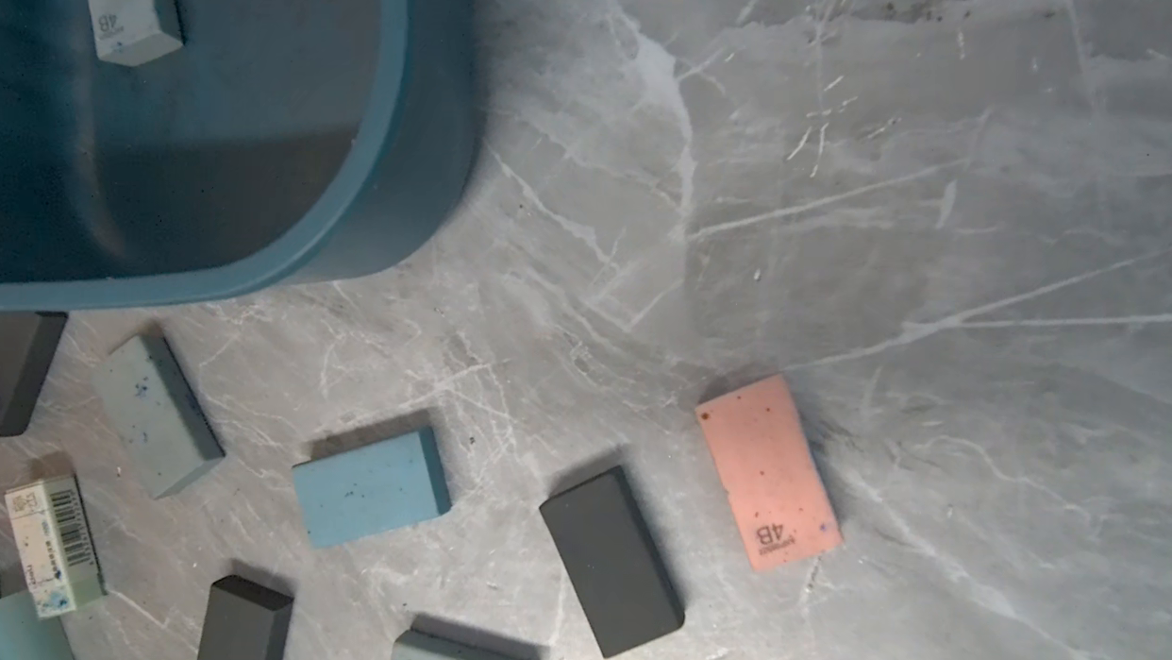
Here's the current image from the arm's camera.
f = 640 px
Operator: Hey, quick question: would the black eraser @ <607, 550> be too wide for the gripper if the fingers open to 0.01 metres?
Robot: yes
Operator: Judging by the image, which way, down or up, should the pink eraser @ <758, 448> go to reach the black eraser @ <607, 550>?
Robot: down
Operator: For grasp planning: is the width of the pink eraser @ <758, 448> less than 0.05 metres?
Robot: yes
